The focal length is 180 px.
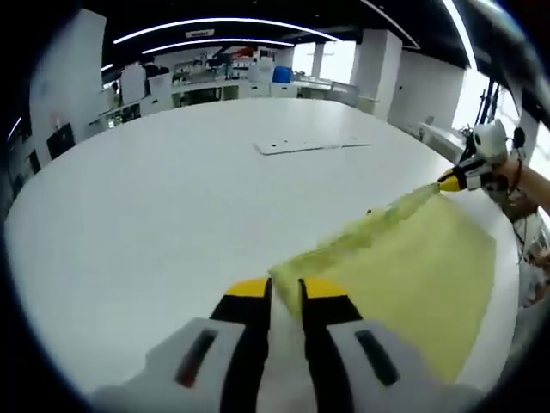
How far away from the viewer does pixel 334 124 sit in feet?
1.729

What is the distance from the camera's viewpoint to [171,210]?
18.8cm

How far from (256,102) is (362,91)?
414.3 cm

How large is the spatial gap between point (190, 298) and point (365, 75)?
15.913ft

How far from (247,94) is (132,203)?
7.126 feet

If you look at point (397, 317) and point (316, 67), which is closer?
point (397, 317)

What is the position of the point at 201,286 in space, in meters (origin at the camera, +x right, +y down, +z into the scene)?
(-0.068, 0.070, 0.127)

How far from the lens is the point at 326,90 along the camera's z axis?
250.6 centimetres

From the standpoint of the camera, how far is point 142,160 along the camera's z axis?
0.277m

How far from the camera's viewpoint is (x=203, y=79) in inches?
101.58

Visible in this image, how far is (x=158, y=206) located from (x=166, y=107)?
2023 millimetres

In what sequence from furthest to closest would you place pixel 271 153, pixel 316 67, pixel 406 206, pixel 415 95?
1. pixel 316 67
2. pixel 415 95
3. pixel 271 153
4. pixel 406 206

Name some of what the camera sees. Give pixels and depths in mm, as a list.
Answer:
- flat white template sheet (309, 144): 360 mm
- yellow garment (412, 267): 149 mm
- big white table (155, 206): 191 mm
- blue container (282, 74): 2050 mm

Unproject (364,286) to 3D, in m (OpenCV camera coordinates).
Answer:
(0.071, 0.074, 0.134)

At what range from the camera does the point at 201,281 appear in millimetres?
131

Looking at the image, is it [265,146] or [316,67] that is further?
[316,67]

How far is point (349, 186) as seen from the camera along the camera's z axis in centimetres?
25.9

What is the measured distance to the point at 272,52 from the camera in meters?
3.873
